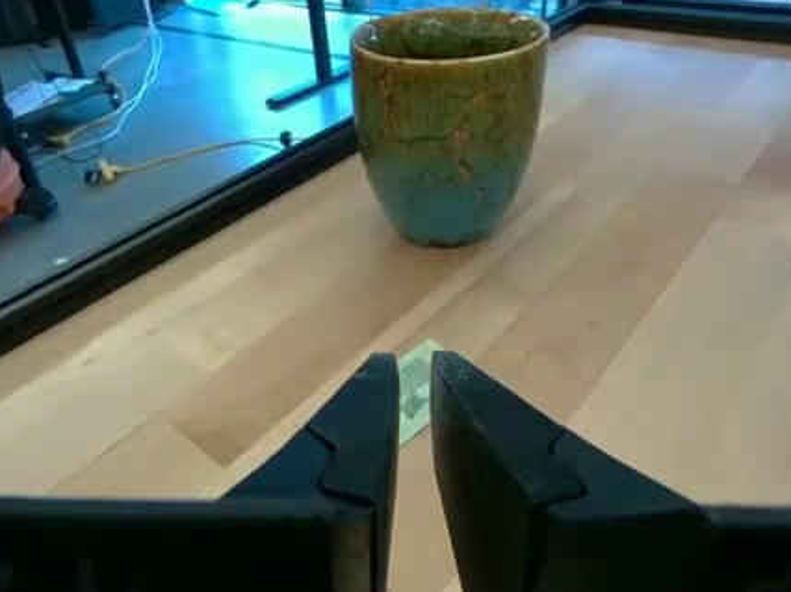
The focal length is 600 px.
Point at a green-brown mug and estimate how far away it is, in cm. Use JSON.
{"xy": [448, 64], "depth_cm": 26.8}
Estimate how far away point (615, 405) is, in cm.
24.7
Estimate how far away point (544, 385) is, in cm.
26.0
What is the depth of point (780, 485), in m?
0.211
